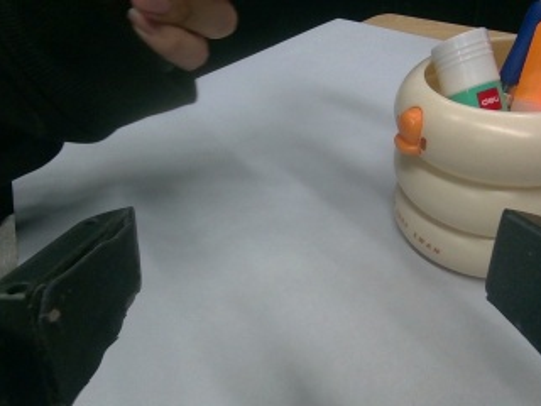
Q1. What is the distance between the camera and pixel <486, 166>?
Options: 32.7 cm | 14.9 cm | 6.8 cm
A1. 14.9 cm

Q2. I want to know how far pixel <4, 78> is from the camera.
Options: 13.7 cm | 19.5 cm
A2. 19.5 cm

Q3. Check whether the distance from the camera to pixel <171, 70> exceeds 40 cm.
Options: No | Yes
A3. No

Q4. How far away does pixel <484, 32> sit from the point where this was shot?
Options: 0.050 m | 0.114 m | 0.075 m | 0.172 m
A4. 0.172 m

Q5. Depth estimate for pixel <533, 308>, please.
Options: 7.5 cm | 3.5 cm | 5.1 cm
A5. 7.5 cm

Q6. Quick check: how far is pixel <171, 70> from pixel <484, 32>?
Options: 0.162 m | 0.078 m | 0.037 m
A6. 0.162 m

